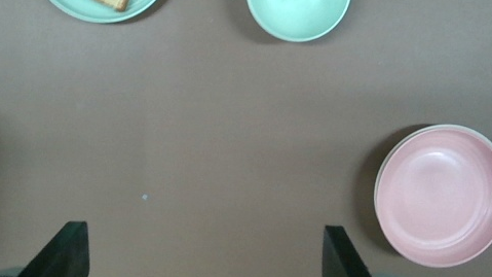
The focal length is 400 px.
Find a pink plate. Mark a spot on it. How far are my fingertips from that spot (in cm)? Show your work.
Where the fingertips would meet: pixel (206, 247), depth ≈ 16.4 cm
Pink plate: pixel (442, 194), depth ≈ 57.0 cm
Forward = object depth − fingertip depth = 57.0 − 16.4 = 40.6 cm
Right of the fingertips ≈ 31.4 cm
Down from the fingertips ≈ 7.9 cm
Total distance = √(forward² + right² + down²) = √(40.6² + 31.4² + 7.9²) = 51.9 cm
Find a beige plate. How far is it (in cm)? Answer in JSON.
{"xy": [409, 136], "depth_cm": 55.2}
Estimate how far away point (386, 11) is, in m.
0.563
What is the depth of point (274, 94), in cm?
57.1
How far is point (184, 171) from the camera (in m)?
0.578
